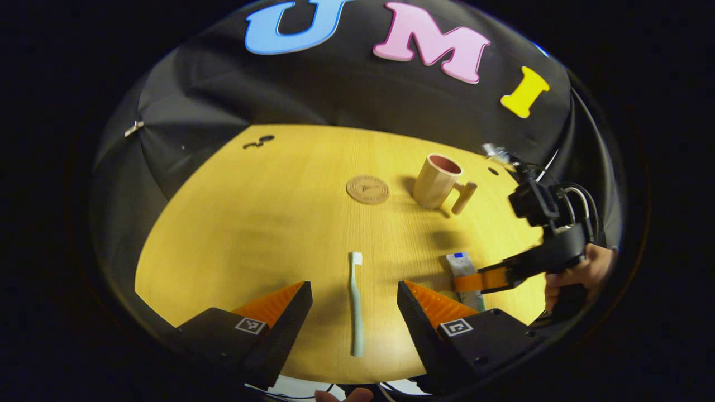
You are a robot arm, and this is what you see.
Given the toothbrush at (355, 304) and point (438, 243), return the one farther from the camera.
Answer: That's point (438, 243).
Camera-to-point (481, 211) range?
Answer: Close to 36.0 centimetres.
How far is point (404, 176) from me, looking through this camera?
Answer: Close to 41.9 centimetres.
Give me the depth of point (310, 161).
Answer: Around 42.7 centimetres.
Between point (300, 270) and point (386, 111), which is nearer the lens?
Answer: I'd say point (300, 270).
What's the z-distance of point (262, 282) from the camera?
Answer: Its depth is about 19.9 centimetres.
